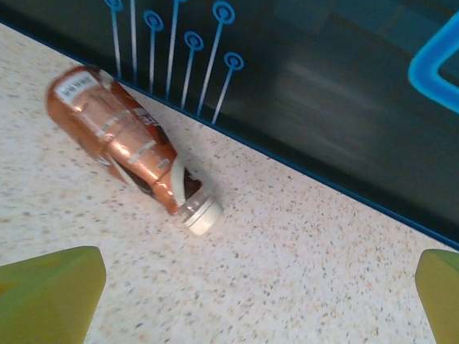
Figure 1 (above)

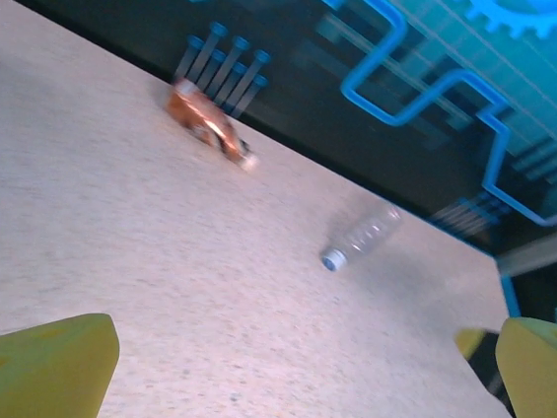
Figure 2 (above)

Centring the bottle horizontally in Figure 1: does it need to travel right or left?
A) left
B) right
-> B
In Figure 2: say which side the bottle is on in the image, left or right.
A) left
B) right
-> B
